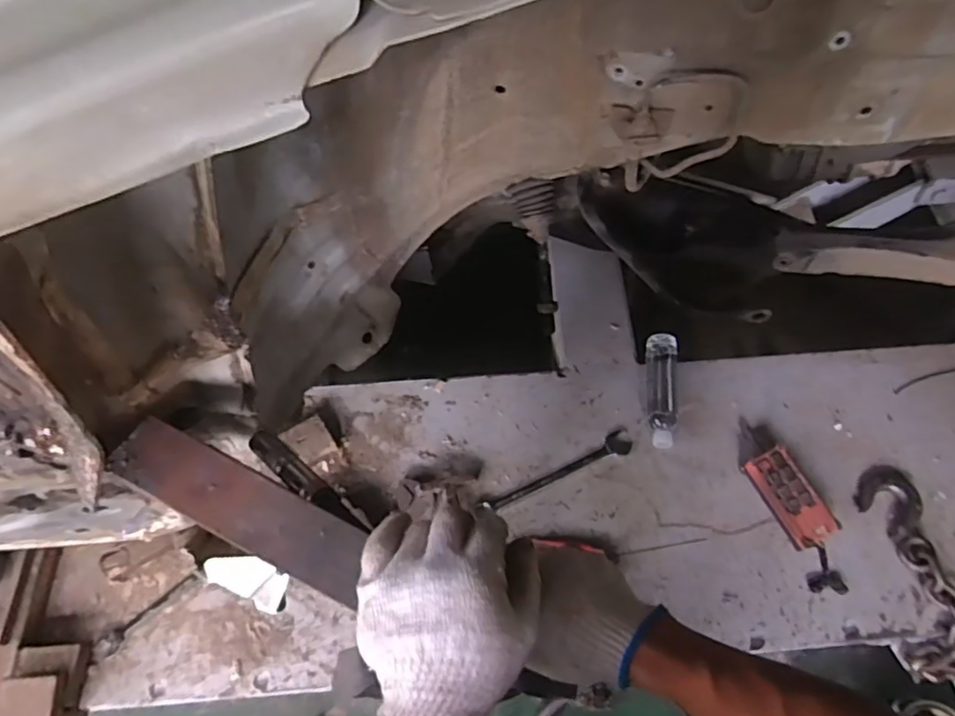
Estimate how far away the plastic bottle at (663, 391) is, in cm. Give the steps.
Opposite edges: (661, 333), (661, 449)
True size parallel to the image plane: about 21.1 cm
Size in the image = 449 - 333 = 116 px
Focal length: about 590 px
Distance = focal length * true size / size in the image = 590 * 21.1 / 116 = 107.3 cm
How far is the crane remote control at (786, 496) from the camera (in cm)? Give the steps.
Opposite edges: (743, 418), (843, 595)
True size parallel to the image plane: about 33.4 cm
Size in the image = sqrt((843 - 743)^2 + (595 - 418)^2) = 203 px
Distance = focal length * true size / size in the image = 590 * 33.4 / 203 = 97.1 cm
